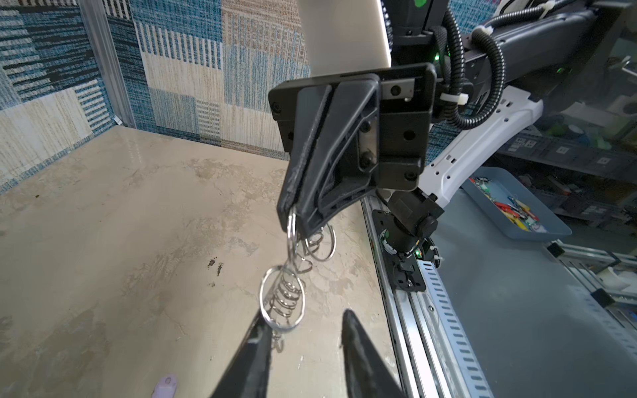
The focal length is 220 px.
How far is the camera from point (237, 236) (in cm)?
43.2

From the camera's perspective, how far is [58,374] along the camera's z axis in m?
0.249

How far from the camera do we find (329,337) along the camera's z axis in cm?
33.3

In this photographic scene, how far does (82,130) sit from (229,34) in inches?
16.56

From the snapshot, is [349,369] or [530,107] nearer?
[349,369]

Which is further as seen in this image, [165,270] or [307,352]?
[165,270]

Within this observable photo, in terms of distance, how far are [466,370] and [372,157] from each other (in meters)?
0.399

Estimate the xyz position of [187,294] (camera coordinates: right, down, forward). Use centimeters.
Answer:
(-18.1, 14.4, 33.7)

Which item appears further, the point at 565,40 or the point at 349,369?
the point at 565,40

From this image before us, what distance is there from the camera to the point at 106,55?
1.814ft

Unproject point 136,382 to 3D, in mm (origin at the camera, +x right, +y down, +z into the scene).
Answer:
(-197, 205, 257)

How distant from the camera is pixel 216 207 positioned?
47.5cm

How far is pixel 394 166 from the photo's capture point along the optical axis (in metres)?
0.137

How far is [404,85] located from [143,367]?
38.3 cm

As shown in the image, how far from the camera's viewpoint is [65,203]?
411 mm

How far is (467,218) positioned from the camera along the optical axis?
0.619m

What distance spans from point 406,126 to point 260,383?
0.132 m

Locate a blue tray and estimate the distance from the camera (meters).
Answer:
[537,235], 0.572 meters
